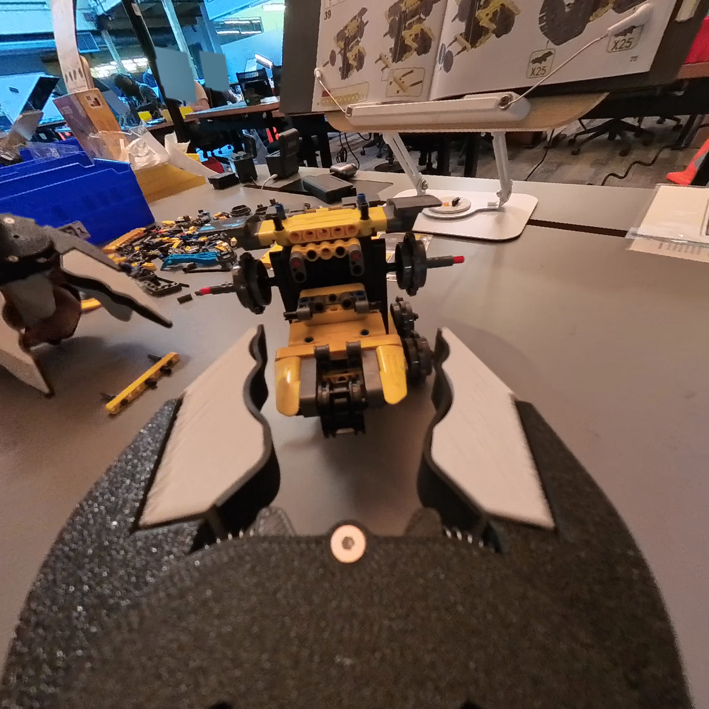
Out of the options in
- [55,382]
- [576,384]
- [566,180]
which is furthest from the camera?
[566,180]

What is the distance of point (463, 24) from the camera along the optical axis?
27.0 centimetres

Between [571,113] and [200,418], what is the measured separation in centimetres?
36.6

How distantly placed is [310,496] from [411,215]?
0.563ft

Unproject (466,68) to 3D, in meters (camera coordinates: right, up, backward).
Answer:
(0.105, 0.268, -0.279)

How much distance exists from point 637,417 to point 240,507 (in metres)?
0.24

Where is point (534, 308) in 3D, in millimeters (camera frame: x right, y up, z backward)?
(168, 43, -277)

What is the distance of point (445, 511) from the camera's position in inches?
2.82

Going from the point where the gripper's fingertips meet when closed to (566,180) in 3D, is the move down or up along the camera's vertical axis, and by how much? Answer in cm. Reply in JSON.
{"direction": "up", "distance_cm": 142.5}

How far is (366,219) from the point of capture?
0.16m

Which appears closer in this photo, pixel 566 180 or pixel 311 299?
pixel 311 299

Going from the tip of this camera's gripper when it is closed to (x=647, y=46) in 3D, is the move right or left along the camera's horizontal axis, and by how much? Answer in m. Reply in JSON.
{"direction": "right", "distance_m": 0.213}

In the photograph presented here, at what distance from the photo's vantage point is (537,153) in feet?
10.09

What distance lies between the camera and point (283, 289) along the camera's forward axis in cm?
18.1

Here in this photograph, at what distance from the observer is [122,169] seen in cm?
57.9

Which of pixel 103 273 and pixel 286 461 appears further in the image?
pixel 103 273

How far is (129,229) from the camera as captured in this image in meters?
0.58

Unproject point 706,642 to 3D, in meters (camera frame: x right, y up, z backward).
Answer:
(0.140, -0.115, -0.119)

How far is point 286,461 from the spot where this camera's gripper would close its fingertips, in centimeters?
10.7

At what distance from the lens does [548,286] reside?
0.30 m

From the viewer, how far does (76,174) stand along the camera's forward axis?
63.8 cm

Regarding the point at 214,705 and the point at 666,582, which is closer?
the point at 214,705

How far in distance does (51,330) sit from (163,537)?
14.23 inches

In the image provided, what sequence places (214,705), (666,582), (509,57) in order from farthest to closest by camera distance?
(509,57) > (666,582) > (214,705)

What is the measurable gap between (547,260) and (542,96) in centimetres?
14.9

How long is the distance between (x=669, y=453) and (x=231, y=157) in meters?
0.92

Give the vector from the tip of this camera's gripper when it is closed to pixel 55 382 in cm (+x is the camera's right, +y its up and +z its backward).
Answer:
(-28.9, -4.1, -13.5)
